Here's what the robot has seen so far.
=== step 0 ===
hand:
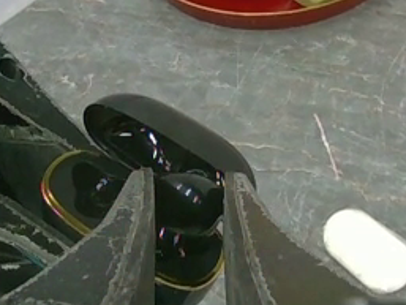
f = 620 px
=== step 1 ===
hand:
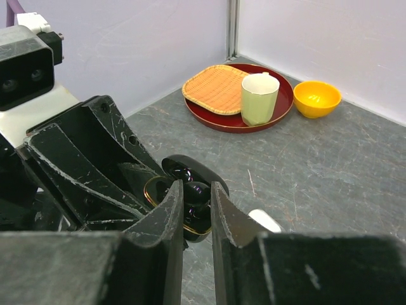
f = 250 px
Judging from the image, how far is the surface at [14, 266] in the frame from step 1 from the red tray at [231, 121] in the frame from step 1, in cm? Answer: 61.1 cm.
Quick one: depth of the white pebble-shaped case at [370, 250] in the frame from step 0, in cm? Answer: 42.7 cm.
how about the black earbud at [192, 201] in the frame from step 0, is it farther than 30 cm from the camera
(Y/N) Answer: N.
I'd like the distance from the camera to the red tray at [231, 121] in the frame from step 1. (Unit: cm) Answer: 62.8 cm.
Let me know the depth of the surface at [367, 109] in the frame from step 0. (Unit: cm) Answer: 52.2 cm.
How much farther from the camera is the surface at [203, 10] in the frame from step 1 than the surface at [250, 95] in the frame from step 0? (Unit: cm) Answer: 20.3 cm.
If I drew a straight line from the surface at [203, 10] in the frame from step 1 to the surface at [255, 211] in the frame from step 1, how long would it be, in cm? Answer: 62.7 cm.
